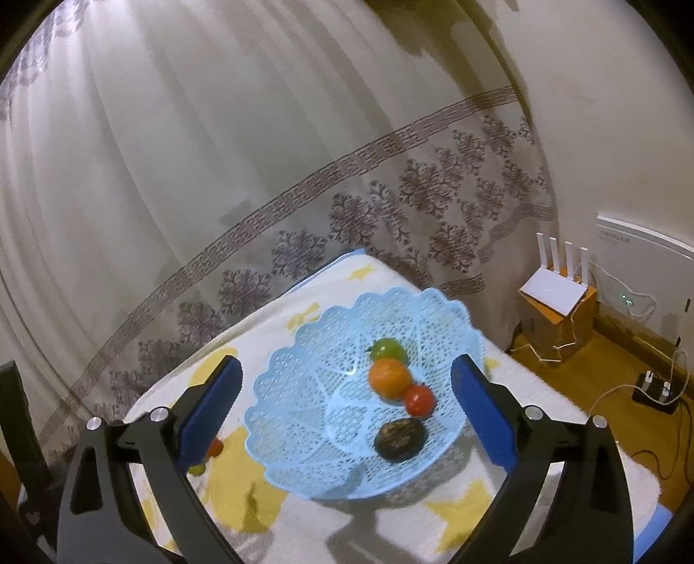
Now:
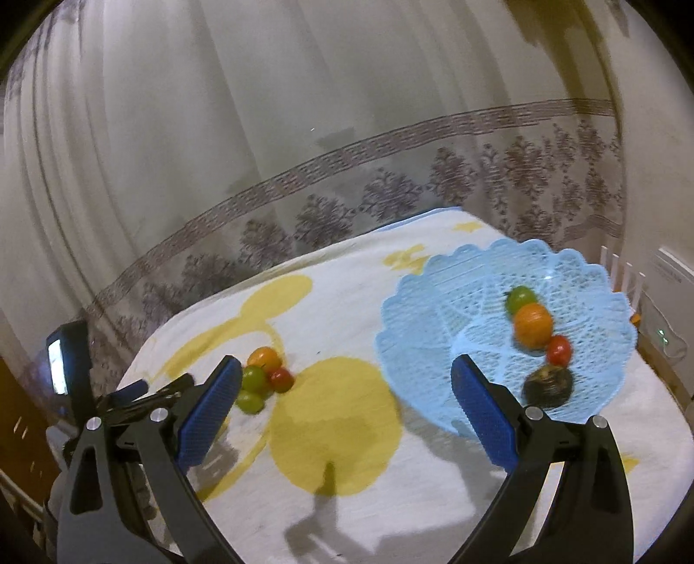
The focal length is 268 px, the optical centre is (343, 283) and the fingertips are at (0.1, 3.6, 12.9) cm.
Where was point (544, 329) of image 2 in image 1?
[394, 383]
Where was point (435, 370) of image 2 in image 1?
[307, 429]
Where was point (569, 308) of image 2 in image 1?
[438, 349]
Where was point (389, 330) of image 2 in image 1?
[261, 403]
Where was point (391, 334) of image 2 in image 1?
[263, 406]
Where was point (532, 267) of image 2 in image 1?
[399, 313]
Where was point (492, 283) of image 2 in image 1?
[364, 337]
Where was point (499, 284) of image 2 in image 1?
[370, 336]
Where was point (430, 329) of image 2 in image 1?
[305, 393]
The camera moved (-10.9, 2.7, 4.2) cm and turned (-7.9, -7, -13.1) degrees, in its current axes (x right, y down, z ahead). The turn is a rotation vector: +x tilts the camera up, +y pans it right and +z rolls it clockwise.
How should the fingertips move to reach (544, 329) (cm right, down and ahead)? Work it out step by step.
Same point in image 1: (394, 383)
Lens distortion: too large to triangulate
Depth ≈ 16.7 cm
Right of the camera ≈ 16.0 cm
Down from the camera ≈ 3.6 cm
Offset = (right, down, depth) - fingertips = (16.0, 3.6, 16.7) - (0.1, 3.6, 12.9) = (15.9, 0.0, 3.8) cm
Between the fingers? no
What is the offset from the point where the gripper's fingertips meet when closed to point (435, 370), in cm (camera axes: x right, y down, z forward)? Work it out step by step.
Same point in image 1: (307, 429)
Lens distortion: too large to triangulate
Depth ≈ 20.7 cm
Right of the camera ≈ 7.7 cm
Down from the camera ≈ 7.2 cm
Offset = (right, down, depth) - fingertips = (7.7, 7.2, 20.7) - (0.1, 3.6, 12.9) = (7.6, 3.6, 7.8) cm
Between the fingers? no
